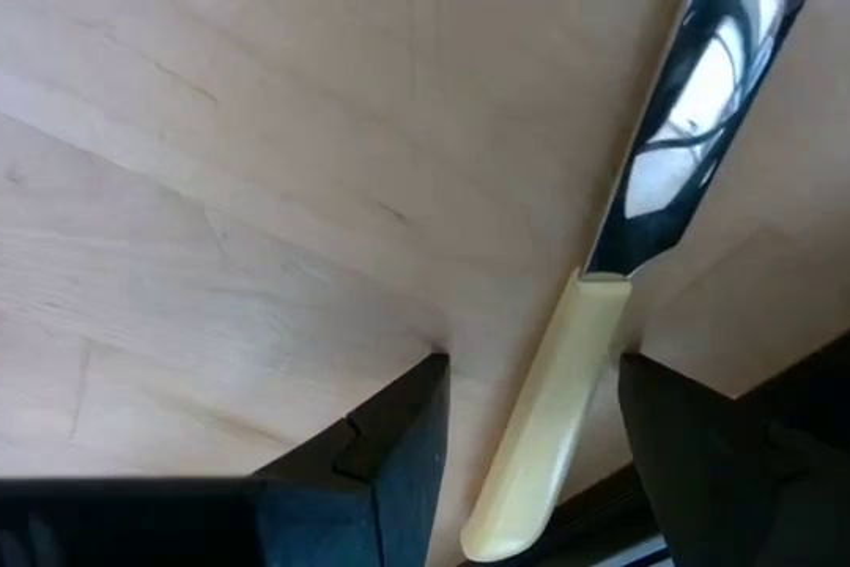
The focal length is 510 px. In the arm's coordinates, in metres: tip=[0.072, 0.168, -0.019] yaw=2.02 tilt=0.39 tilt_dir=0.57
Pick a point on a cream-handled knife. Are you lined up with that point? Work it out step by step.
Cream-handled knife: pixel (569, 378)
Spot straight below the gripper: (533, 371)
Offset right in the image ≈ 0.007 m
Offset up in the image ≈ 0.005 m
Image right, in the arm's axes = (cos(yaw), sin(yaw)) = (cos(2.02), sin(2.02)) = (-0.434, 0.901)
Image up, in the arm's axes = (-sin(yaw), cos(yaw)) = (-0.901, -0.434)
Move = offset right × image right + offset up × image up = 0.007 × (-0.434, 0.901) + 0.005 × (-0.901, -0.434) = (-0.008, 0.004) m
Target = tip + move = (0.072, 0.168) + (-0.008, 0.004) = (0.064, 0.172) m
Length of the move = √((-0.008)² + 0.004²) = 0.009 m
Lined up (within 0.02 m)? 0.009 < 0.02, so yes
